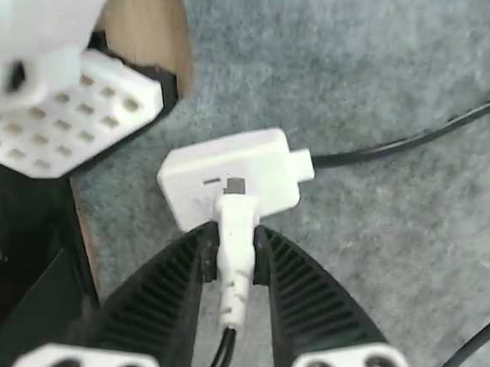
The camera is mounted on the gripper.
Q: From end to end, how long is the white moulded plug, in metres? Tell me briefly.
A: The longest measurement of the white moulded plug is around 0.043 meters.
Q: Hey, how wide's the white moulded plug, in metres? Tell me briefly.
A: The white moulded plug is roughly 0.012 meters across.
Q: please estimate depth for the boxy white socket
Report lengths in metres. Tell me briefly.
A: In camera coordinates, the boxy white socket has a depth of 0.137 meters.
